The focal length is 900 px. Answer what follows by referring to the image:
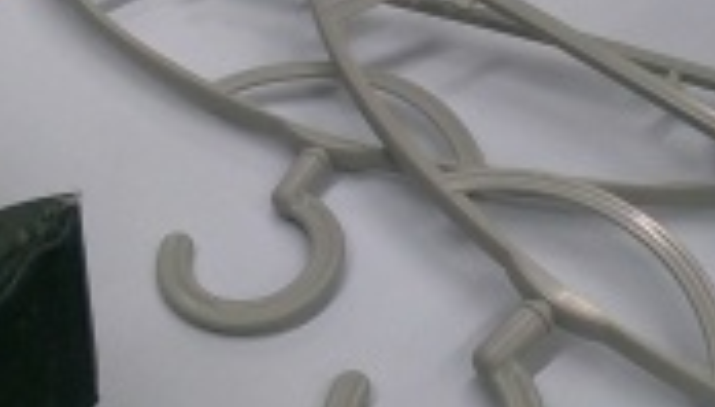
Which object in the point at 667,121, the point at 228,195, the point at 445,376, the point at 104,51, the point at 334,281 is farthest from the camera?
the point at 104,51

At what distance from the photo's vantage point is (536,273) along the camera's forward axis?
0.937ft

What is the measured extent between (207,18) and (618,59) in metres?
0.192

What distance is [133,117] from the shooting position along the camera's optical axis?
36.8cm

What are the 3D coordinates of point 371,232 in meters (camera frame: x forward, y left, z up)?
(0.321, -0.005, -0.010)

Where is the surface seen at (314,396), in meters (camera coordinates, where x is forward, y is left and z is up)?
(0.274, 0.013, -0.059)

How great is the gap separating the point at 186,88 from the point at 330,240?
10.6 centimetres

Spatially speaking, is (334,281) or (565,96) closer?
(334,281)

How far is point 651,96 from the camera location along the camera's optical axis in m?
0.329

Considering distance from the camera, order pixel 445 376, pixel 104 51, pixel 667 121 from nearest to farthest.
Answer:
pixel 445 376
pixel 667 121
pixel 104 51

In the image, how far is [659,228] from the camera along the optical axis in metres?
0.298

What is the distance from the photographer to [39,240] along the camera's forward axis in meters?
0.088

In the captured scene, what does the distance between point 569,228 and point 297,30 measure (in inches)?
6.48

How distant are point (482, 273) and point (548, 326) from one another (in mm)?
38

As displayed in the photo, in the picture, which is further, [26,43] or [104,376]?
[26,43]

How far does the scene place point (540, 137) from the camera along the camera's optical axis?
1.174 ft

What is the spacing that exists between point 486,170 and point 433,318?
0.213 feet

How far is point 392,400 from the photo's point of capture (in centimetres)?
27.2

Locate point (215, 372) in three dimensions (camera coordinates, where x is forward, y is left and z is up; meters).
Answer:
(0.280, 0.044, -0.052)

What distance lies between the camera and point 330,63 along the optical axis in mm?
371

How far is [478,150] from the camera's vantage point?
343mm

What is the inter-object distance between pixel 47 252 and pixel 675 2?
1.324 feet
